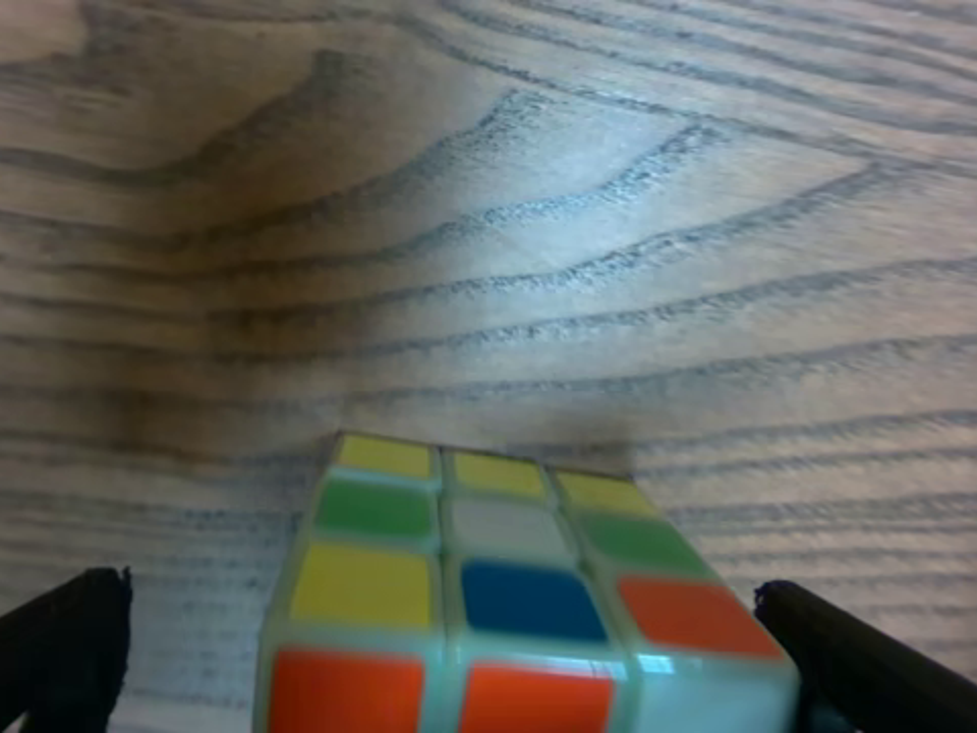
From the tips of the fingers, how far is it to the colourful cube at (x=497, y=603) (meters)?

0.024

